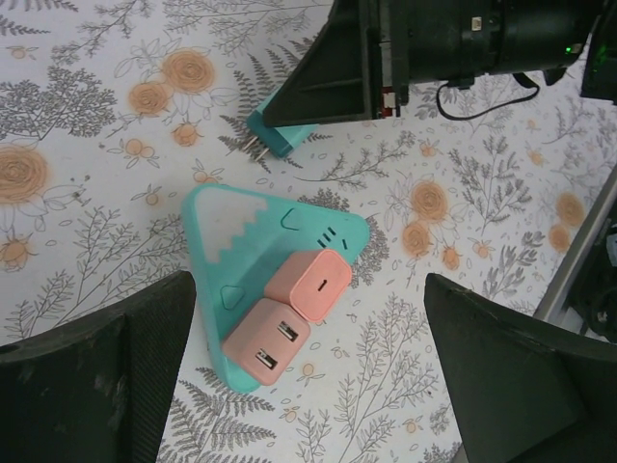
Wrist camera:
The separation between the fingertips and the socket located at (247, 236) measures 4.1 inches.
